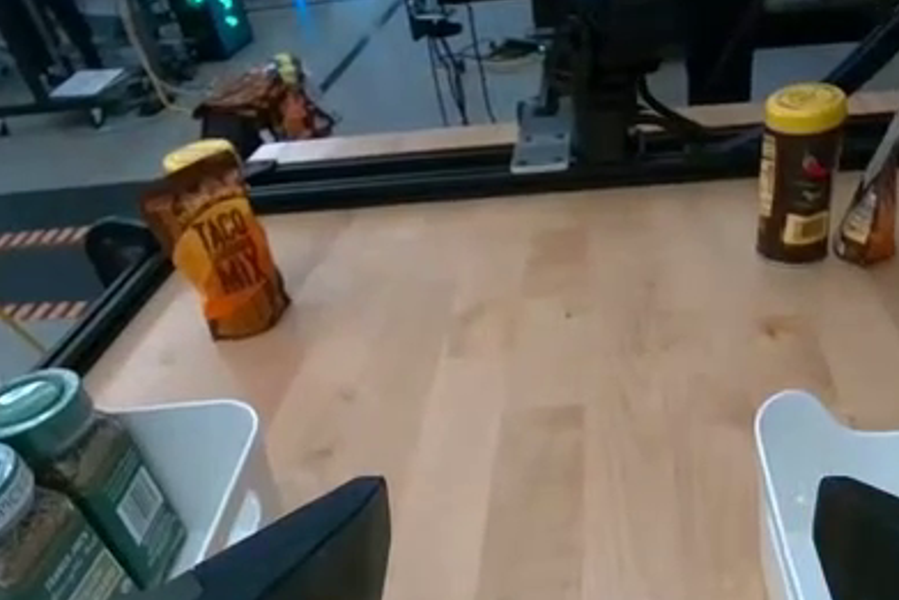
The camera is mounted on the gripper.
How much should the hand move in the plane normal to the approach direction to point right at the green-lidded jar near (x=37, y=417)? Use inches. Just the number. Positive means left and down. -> (+8.1, +2.1)
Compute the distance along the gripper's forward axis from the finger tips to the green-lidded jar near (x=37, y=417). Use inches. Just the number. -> 6.8
